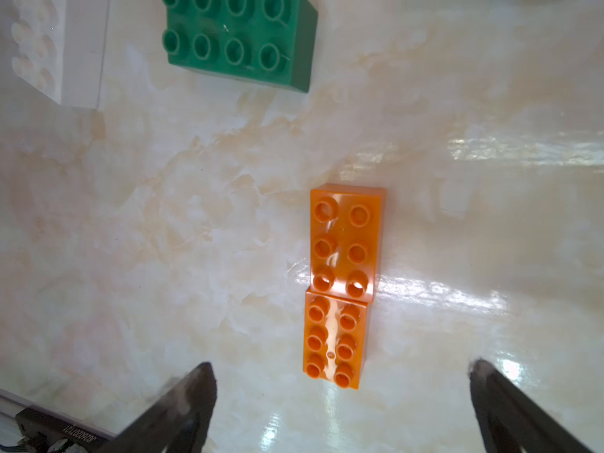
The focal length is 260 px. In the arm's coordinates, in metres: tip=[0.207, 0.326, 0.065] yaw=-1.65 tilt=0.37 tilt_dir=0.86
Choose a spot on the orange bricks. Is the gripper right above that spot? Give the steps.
Orange bricks: pixel (339, 285)
Where the gripper would land: (360, 327)
Offset right in the picture ≈ -0.010 m
Offset up in the picture ≈ 0.018 m
Picture right, in the arm's axes = (cos(yaw), sin(yaw)) = (cos(-1.65), sin(-1.65)) = (-0.079, -0.997)
Picture up, in the arm's axes = (-sin(yaw), cos(yaw)) = (0.997, -0.079)
Move = offset right · picture right + offset up · picture up = -0.010 · (-0.079, -0.997) + 0.018 · (0.997, -0.079) = (0.019, 0.009) m
Goal = tip + move = (0.207, 0.326) + (0.019, 0.009) = (0.226, 0.335) m
Length of the move = √(0.019² + 0.009²) = 0.021 m
Lined up (within 0.02 m)? 0.021 ≥ 0.02, so no
